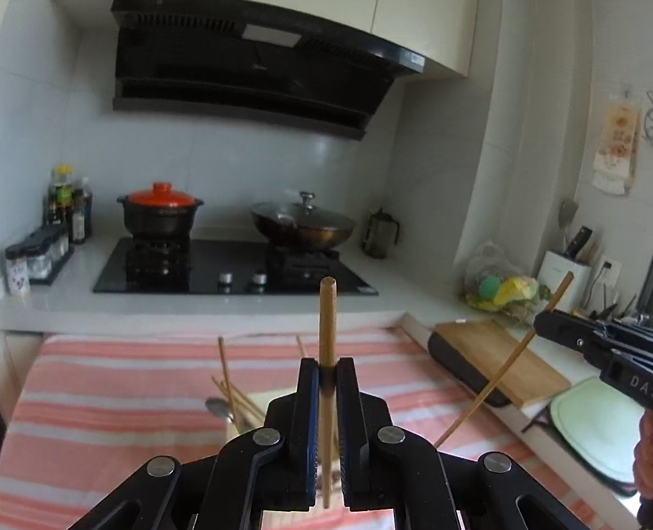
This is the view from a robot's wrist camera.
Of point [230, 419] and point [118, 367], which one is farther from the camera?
In terms of distance to the camera, between point [118, 367] and point [230, 419] the larger belongs to point [118, 367].
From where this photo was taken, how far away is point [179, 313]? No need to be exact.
In camera coordinates, point [179, 313] has a depth of 66 cm.
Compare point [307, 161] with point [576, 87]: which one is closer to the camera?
Weighing point [307, 161] against point [576, 87] for camera distance, the nearer is point [576, 87].
